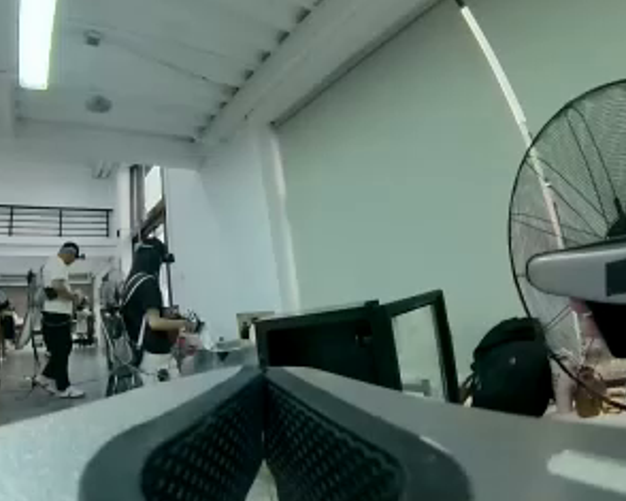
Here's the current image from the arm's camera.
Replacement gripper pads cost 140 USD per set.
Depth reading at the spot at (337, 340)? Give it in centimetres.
98
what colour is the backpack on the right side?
The backpack is black.
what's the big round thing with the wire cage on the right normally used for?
It's a fan, used to blow air and keep people or a space cool.
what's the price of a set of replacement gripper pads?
140 USD
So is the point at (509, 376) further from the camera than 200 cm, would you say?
no
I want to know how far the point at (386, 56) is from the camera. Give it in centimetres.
187
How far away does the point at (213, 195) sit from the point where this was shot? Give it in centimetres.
308
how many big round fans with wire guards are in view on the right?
There is one.
